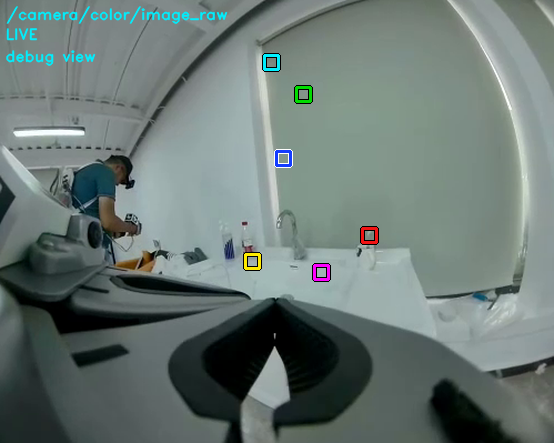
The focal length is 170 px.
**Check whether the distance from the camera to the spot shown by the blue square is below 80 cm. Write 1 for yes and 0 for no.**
0

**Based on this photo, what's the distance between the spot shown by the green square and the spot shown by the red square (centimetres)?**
98.8 cm or so.

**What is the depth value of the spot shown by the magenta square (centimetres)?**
Looks like 69.4 cm.

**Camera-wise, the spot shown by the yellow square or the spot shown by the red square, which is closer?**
The spot shown by the red square is closest.

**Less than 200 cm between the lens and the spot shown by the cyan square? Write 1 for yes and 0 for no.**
1

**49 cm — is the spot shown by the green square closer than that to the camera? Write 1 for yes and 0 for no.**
0

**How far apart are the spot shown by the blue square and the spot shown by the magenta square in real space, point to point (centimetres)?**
My estimate is 76.3 cm.

